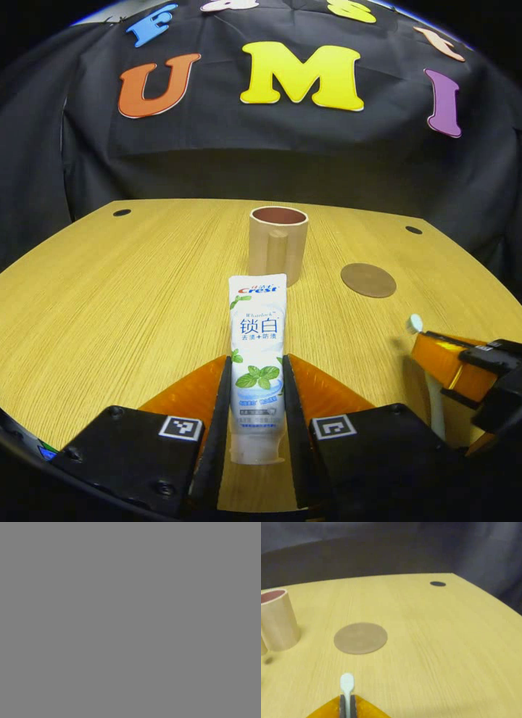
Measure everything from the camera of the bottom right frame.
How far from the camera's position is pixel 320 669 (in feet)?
0.730

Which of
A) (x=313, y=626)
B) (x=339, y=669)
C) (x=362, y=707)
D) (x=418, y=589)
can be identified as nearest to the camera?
(x=362, y=707)

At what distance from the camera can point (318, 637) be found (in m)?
0.294

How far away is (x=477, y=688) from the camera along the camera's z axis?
19.8 centimetres

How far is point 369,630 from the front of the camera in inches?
12.41

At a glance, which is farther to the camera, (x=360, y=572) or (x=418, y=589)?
(x=360, y=572)

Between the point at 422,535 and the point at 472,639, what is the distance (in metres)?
0.478

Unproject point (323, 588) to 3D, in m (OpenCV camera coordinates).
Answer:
(-0.230, -0.126, 0.546)

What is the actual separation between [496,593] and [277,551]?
982 millimetres

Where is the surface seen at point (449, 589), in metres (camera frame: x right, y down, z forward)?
(0.195, -0.111, 0.530)

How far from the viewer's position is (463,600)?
45.5cm

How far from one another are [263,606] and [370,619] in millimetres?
213

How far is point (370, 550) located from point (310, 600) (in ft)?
1.017

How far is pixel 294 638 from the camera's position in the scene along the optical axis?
0.268m

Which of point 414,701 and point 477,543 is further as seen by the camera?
point 477,543

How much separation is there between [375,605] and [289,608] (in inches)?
8.28

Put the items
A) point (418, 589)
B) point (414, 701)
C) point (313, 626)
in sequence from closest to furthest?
point (414, 701) → point (313, 626) → point (418, 589)

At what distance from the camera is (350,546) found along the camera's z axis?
562 millimetres

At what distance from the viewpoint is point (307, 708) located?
0.160 metres

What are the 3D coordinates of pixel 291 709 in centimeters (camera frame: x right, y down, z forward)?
(-11.3, 12.5, 15.5)

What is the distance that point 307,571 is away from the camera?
1.930ft

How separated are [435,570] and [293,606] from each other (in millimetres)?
545

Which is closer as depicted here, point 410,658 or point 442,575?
point 410,658
